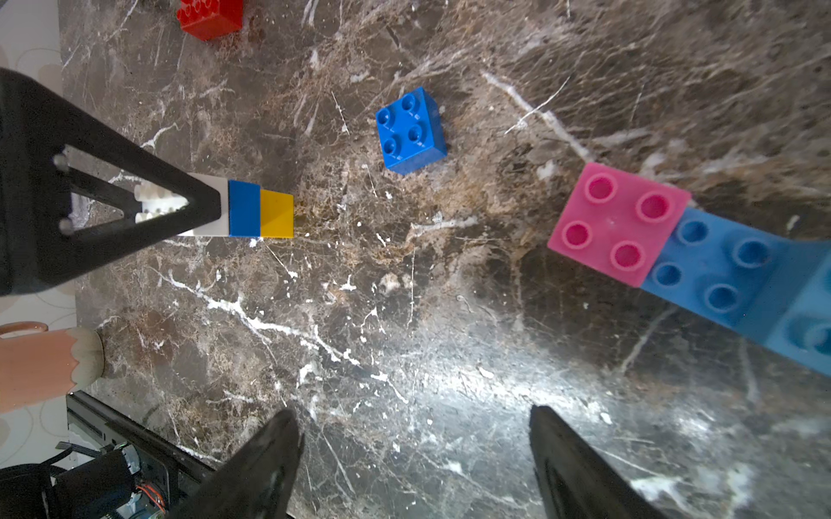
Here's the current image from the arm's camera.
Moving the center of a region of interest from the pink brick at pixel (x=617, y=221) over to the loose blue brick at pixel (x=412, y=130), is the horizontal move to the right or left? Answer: Left.
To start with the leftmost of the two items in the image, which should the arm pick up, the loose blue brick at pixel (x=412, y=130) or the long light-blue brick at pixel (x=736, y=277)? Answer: The loose blue brick.
